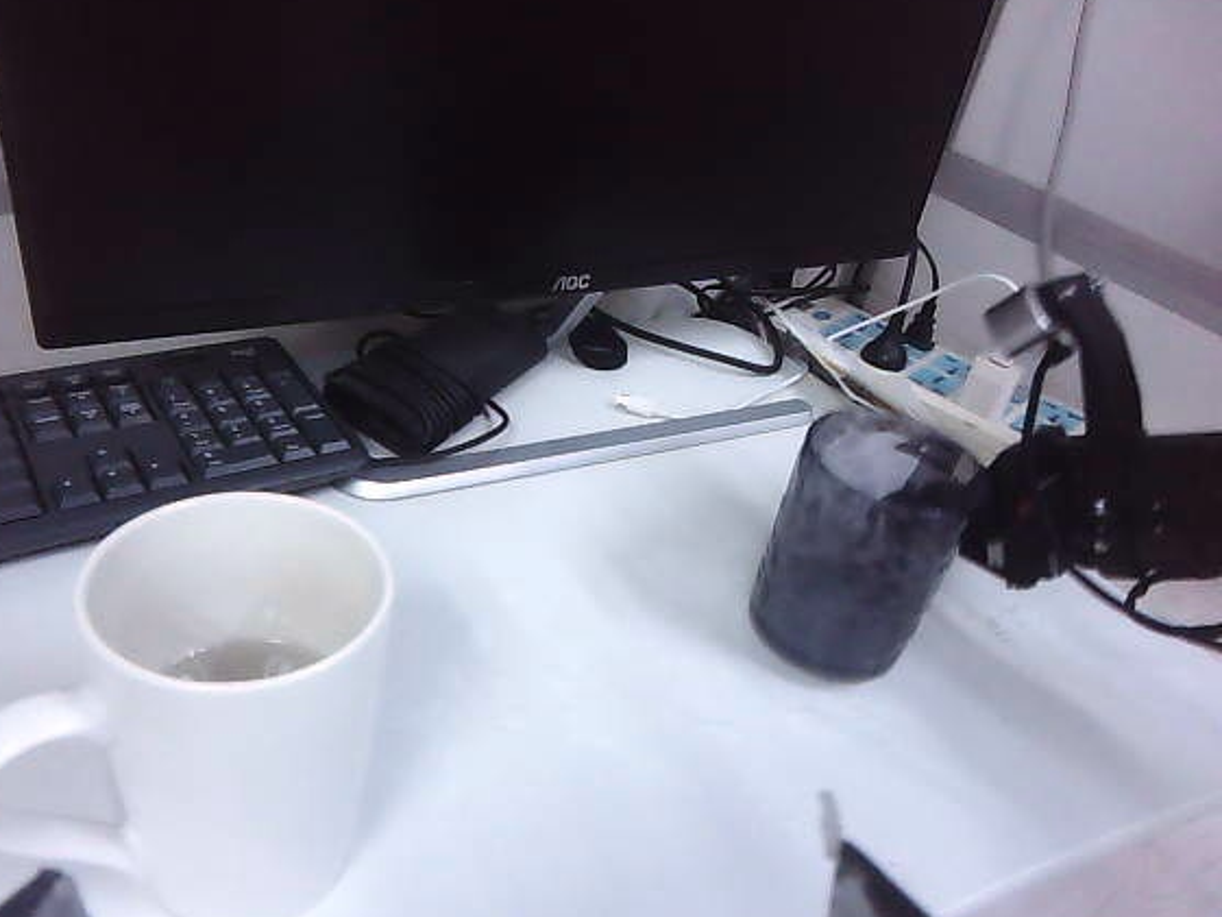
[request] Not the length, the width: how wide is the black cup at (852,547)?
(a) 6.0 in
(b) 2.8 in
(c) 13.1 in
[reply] (b) 2.8 in
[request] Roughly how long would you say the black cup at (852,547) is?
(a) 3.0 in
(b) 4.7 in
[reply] (b) 4.7 in
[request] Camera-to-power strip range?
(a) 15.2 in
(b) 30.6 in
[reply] (b) 30.6 in
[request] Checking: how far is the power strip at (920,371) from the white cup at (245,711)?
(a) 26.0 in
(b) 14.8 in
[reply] (a) 26.0 in
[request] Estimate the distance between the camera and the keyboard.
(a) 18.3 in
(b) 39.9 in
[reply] (a) 18.3 in
